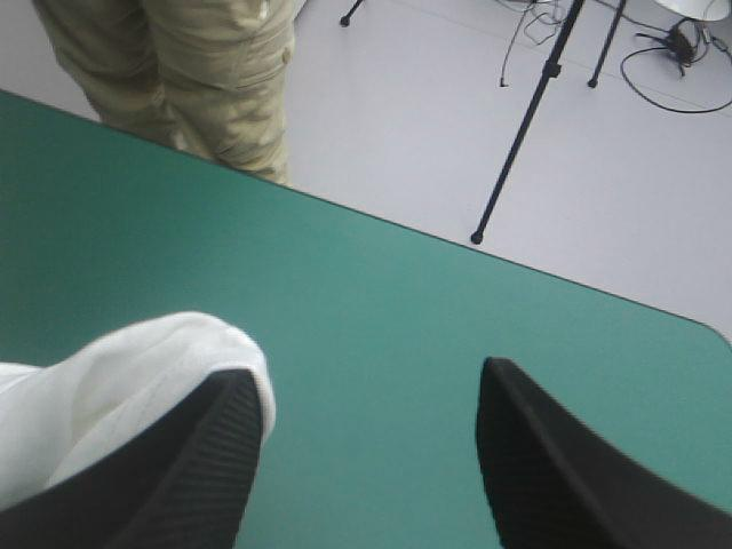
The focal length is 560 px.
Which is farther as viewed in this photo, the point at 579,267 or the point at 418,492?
the point at 579,267

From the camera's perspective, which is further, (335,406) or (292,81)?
(292,81)

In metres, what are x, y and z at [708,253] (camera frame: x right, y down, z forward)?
(0.952, 0.015, 1.579)

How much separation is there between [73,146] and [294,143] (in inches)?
42.90

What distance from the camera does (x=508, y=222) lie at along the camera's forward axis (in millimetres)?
1485

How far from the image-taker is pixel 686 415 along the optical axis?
0.386 meters

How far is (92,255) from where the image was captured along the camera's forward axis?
358mm

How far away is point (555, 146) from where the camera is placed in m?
1.699

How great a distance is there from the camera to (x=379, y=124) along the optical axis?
5.207 ft

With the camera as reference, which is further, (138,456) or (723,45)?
(723,45)

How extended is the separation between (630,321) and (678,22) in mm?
2286

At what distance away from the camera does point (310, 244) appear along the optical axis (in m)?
0.398

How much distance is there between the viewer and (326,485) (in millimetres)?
310

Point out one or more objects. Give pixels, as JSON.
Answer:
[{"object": "T-shirt", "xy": [126, 378]}]

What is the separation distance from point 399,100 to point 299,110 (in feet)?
1.022

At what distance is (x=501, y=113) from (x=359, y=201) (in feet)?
2.011

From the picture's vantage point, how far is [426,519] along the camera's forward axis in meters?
0.311

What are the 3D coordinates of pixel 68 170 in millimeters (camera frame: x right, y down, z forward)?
(-202, -53, 389)
